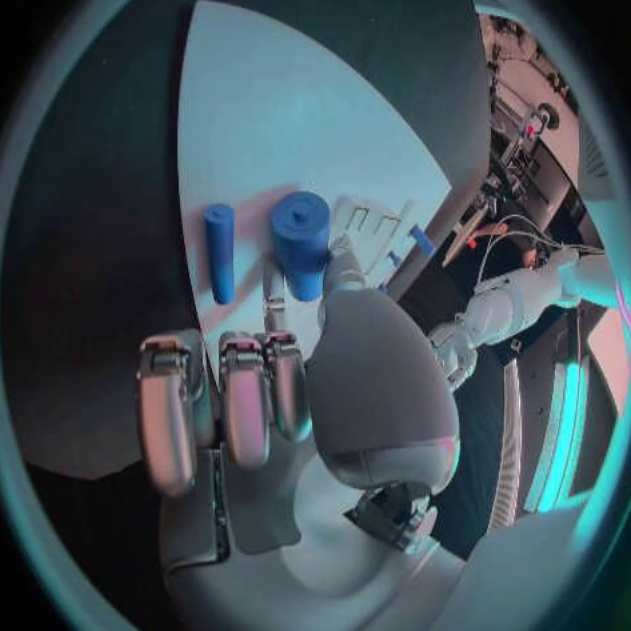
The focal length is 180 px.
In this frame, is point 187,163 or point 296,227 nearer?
point 187,163

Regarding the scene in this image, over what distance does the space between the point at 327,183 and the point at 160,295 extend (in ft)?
0.41

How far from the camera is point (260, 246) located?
11.4cm

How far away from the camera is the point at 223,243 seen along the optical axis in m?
0.08

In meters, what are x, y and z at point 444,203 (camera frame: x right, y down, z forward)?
(0.260, -0.179, 0.280)

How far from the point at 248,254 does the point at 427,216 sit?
0.30 m

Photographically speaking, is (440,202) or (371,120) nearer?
(371,120)

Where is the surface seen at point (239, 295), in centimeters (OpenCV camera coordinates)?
(-5.9, -1.2, 13.2)

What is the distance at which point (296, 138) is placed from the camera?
0.253 ft

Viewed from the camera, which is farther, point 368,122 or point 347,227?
point 347,227

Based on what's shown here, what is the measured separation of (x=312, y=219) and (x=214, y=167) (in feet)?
0.19

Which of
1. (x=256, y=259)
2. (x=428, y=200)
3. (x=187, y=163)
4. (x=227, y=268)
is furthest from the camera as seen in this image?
(x=428, y=200)

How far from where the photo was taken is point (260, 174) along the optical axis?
0.08 m

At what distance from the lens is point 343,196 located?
0.416ft

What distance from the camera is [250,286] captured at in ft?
0.43

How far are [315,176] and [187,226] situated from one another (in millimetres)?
78

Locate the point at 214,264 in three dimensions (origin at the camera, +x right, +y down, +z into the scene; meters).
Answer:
(-0.053, -0.021, 0.084)

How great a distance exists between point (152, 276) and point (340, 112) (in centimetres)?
13.1

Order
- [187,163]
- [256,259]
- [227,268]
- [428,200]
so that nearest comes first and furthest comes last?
[187,163]
[227,268]
[256,259]
[428,200]

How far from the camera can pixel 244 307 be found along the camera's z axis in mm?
146

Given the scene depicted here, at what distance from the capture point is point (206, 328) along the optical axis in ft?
0.43

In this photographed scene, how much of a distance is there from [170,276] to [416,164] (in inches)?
9.07

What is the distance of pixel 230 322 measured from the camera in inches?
5.74
